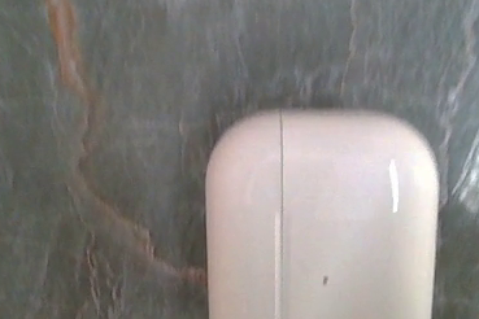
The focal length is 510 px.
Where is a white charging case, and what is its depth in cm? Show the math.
Pixel: (322, 199)
Endpoints: (208, 257), (434, 257)
Size in pixels = 434 - 208 = 226 px
Real size ≈ 4.4 cm
Depth = focal length × real size / size in pixels = 510 × 4.4 / 226 = 9.9 cm
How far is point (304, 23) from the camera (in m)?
0.10
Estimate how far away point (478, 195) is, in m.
0.11
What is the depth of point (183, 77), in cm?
10.9
